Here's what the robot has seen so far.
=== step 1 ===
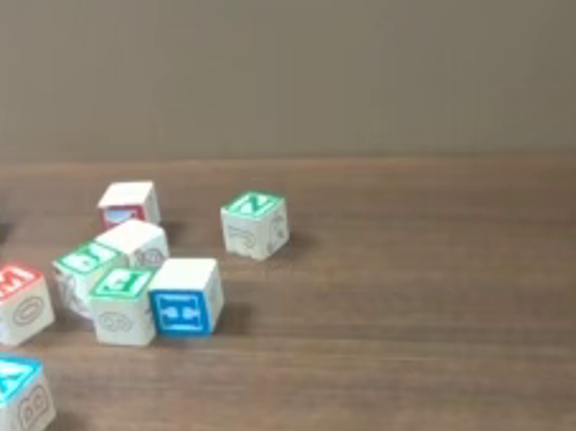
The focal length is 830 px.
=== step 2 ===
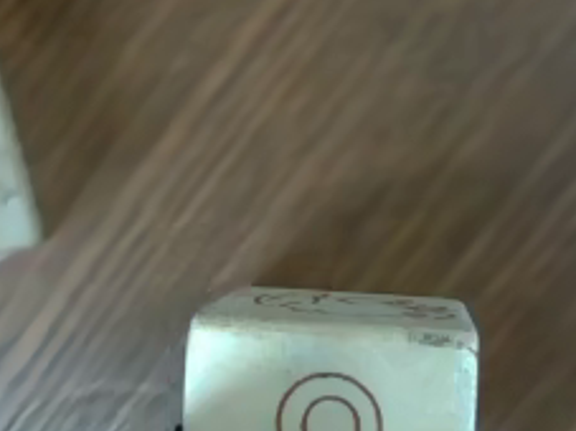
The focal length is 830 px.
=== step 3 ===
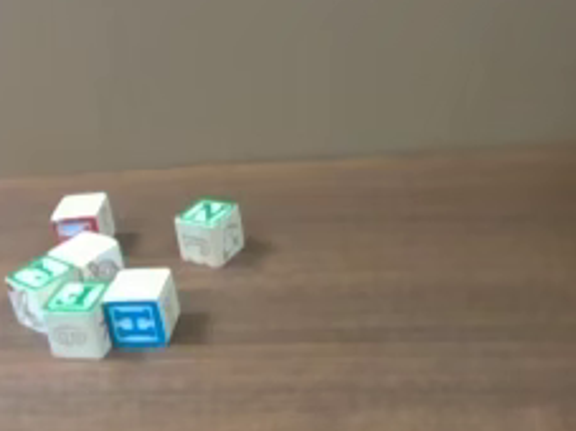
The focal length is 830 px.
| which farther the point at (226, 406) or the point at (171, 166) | point at (171, 166) |
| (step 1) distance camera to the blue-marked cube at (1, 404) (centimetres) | 36 |
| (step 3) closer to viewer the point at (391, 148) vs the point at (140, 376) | point at (140, 376) |
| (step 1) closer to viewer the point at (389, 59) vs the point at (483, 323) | point at (483, 323) |
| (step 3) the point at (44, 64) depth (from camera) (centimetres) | 62 |
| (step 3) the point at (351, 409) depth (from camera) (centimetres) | 38 |
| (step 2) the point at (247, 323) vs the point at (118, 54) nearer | point at (247, 323) |
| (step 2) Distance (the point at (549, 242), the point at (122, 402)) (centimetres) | 6 |
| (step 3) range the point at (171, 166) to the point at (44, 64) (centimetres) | 12 |
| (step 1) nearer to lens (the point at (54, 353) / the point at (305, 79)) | point at (54, 353) |
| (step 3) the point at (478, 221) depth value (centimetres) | 52 |
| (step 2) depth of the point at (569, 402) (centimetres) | 11 |
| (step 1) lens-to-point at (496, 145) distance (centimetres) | 62 |
